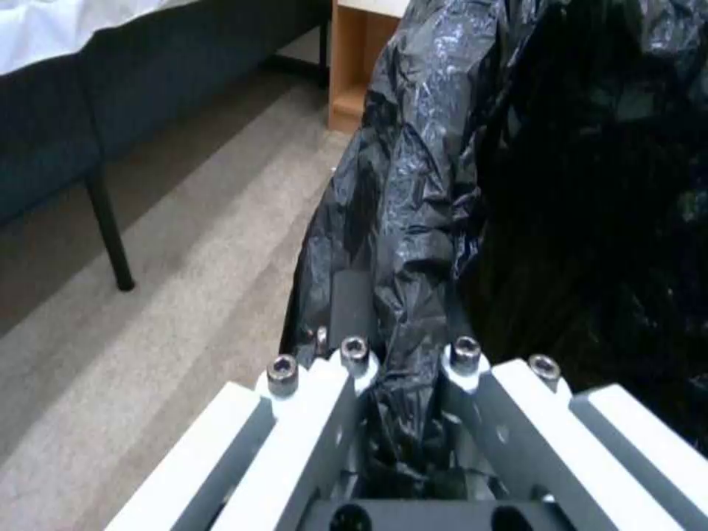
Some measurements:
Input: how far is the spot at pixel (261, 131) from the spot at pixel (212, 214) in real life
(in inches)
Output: roughly 14.2 inches
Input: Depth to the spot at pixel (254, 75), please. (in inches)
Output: roughly 54.0 inches
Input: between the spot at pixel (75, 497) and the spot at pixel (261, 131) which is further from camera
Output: the spot at pixel (261, 131)
